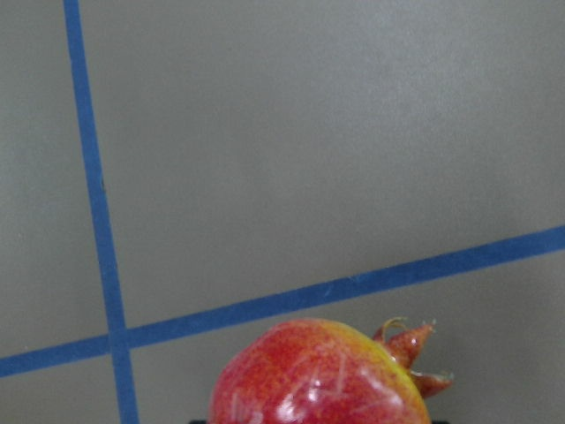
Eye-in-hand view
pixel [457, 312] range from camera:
17.9 centimeters
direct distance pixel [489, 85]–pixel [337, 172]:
8.3 centimeters
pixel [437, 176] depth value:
19.1 centimeters
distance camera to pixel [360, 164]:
19.9 centimeters
